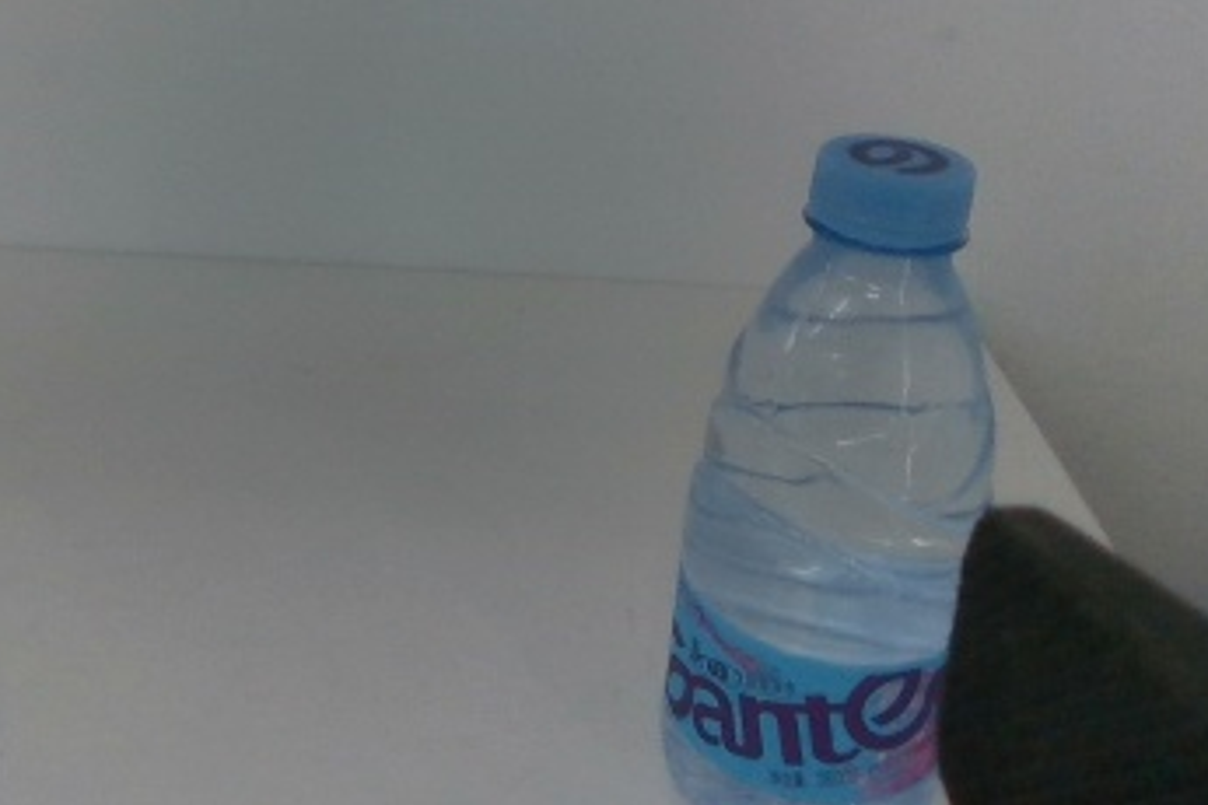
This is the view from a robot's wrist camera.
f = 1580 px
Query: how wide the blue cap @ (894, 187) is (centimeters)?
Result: 2.9 centimeters
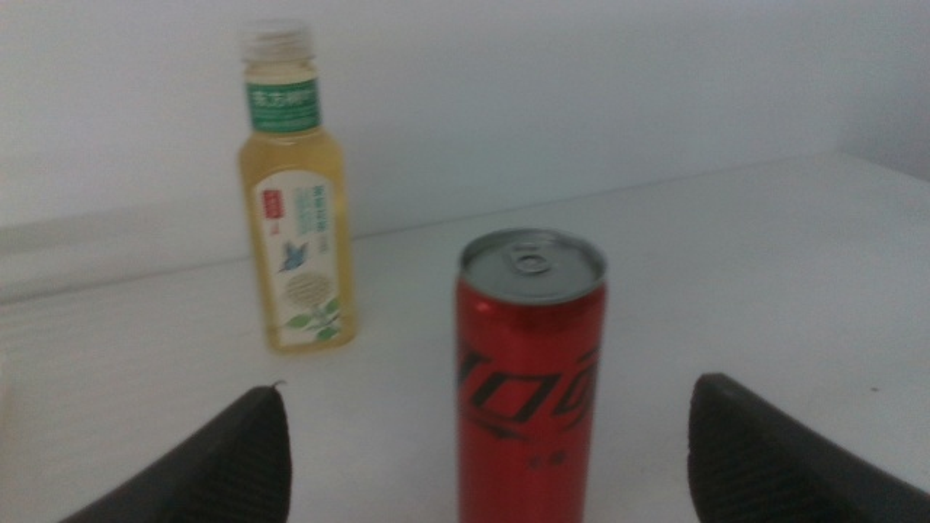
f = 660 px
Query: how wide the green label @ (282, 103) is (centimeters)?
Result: 2.6 centimeters
